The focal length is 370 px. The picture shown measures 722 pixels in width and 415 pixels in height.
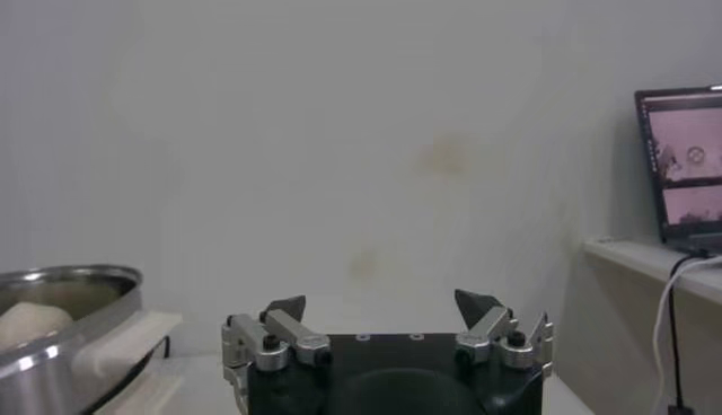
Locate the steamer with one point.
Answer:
[61, 326]

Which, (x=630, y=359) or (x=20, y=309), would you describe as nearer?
(x=20, y=309)

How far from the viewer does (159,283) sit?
0.638 metres

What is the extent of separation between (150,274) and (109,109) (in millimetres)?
278

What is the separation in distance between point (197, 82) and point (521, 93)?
54.7 cm

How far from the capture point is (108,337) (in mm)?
303

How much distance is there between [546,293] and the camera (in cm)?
70.3

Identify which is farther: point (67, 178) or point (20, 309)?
point (67, 178)

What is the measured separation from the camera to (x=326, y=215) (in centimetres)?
64.4

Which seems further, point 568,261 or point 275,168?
point 568,261

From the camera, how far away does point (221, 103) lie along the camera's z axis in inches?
23.81

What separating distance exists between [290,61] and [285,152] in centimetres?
14.8

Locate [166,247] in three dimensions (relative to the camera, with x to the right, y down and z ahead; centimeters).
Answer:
(-33.7, 5.6, 63.0)

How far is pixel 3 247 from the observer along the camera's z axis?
61.4 centimetres

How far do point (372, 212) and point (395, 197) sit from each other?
0.047m

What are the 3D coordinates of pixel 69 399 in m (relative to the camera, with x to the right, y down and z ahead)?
(-0.221, 0.138, 0.275)

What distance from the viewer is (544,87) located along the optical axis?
2.135 feet

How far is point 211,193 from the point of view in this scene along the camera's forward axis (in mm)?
623
